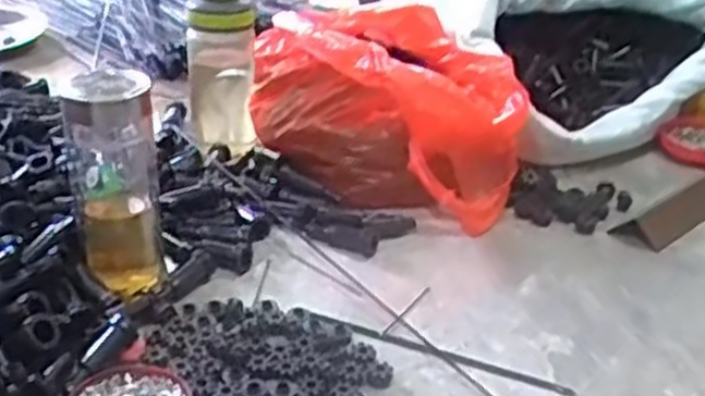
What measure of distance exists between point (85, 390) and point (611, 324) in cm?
40.4

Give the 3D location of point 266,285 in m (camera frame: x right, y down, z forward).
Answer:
(-0.071, 0.073, 0.694)

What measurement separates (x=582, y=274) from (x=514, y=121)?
0.167 metres

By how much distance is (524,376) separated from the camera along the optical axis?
1.990 feet

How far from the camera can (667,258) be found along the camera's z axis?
0.750 metres

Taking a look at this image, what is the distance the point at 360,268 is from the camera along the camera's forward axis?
0.713 meters

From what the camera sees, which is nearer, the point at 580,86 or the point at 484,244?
the point at 484,244

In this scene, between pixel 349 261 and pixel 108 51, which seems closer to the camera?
pixel 349 261

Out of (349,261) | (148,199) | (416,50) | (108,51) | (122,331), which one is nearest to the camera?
(122,331)

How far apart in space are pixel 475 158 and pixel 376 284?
18.6cm

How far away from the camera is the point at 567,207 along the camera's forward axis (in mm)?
817

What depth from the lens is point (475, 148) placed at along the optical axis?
79.5 centimetres

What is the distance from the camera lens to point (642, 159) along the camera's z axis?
3.042ft

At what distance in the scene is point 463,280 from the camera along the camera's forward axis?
70.9cm

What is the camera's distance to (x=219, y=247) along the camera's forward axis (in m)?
0.701

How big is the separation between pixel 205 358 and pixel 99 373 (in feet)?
0.237

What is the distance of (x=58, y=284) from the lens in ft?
1.996

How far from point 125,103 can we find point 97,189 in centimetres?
8.5

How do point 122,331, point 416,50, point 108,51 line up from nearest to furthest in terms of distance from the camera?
point 122,331 < point 416,50 < point 108,51

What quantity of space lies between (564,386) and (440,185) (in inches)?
9.46

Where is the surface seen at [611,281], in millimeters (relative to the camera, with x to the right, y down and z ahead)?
(221, 71, 723)

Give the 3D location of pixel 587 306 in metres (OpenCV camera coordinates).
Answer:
(0.195, 0.090, 0.701)

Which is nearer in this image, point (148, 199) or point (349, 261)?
point (148, 199)
